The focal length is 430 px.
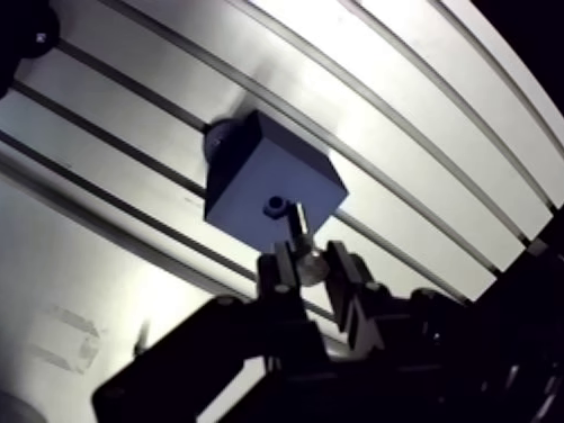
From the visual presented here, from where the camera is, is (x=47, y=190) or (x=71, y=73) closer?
(x=71, y=73)

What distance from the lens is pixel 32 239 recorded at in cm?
35.2

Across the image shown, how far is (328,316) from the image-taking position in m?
0.46

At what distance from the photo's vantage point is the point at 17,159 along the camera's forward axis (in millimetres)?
328

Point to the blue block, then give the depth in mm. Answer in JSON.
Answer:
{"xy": [269, 180], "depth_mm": 288}

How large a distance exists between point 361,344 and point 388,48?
0.26 meters

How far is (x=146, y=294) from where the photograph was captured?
1.299ft

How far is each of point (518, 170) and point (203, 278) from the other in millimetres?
339

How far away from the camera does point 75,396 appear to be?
0.46 metres

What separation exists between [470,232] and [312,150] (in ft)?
0.67

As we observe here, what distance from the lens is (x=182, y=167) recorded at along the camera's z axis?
13.84 inches

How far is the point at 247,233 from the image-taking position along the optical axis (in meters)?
0.30

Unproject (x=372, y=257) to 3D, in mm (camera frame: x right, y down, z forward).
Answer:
(89, 44, 419)

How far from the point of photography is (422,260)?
1.409 feet

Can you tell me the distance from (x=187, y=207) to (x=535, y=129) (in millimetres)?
344

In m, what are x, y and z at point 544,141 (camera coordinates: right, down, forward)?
(0.270, -0.071, 0.379)

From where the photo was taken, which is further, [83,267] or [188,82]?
[83,267]

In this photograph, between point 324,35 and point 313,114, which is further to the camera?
point 313,114
